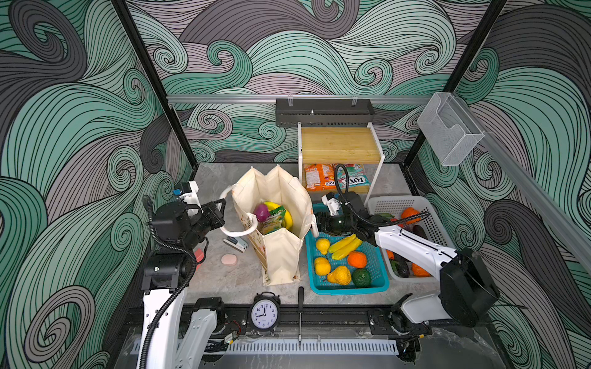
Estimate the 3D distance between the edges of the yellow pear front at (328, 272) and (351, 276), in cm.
8.2
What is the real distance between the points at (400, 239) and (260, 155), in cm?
86.1
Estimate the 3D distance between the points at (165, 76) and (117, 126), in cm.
31.6
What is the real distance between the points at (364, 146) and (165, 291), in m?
0.738
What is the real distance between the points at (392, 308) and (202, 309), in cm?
56.4
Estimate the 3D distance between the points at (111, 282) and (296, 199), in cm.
64.8
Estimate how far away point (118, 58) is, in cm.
73.2
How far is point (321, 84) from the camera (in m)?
0.937
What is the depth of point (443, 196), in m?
0.999
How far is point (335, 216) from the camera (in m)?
0.748
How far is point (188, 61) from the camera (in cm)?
86.7
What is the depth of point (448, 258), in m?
0.456
